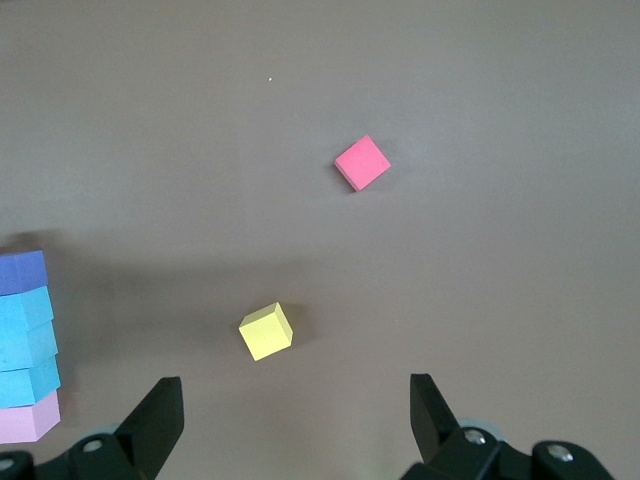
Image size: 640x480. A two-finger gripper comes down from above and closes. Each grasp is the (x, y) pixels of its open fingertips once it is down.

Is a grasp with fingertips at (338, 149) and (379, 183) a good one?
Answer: Yes

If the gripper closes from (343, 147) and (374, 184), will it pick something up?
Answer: Yes

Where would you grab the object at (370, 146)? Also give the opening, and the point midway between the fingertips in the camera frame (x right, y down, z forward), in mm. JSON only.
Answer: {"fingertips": [[339, 181], [381, 148]], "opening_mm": 83, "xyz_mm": [59, -119, 602]}

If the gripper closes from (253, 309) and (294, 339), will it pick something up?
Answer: Yes

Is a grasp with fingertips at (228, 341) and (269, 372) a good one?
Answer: No

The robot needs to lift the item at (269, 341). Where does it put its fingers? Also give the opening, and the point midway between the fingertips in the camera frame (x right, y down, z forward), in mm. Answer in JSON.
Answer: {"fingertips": [[256, 305], [282, 351]], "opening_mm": 87, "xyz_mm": [-86, 141, 628]}

